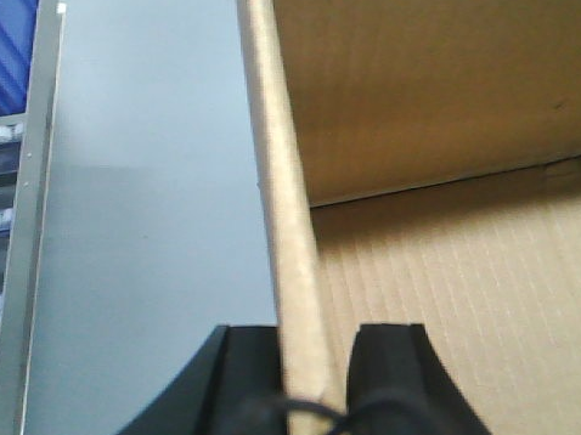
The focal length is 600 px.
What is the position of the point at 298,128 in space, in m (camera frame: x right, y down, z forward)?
(0.004, -0.041, 0.271)

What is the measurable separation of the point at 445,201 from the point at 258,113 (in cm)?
23.2

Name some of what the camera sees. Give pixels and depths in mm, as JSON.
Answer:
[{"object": "carton", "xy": [494, 294], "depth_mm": 308}]

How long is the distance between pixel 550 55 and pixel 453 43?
0.053m

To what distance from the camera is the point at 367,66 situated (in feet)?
0.794

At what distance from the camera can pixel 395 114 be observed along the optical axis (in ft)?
0.902

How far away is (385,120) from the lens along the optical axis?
277 millimetres

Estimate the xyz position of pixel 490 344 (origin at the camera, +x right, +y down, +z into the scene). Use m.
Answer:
(0.100, 0.064, 0.302)

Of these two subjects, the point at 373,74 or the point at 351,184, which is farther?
the point at 351,184

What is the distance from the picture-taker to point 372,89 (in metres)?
0.256

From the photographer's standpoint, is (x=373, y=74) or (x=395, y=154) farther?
(x=395, y=154)

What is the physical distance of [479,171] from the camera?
0.340 m

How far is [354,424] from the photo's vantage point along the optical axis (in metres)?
0.086

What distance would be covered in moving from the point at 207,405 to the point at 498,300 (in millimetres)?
251

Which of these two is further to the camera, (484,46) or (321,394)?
(484,46)

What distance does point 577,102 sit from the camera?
11.75 inches

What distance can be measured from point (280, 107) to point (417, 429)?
6.4 cm

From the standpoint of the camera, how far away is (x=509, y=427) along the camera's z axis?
0.290 meters
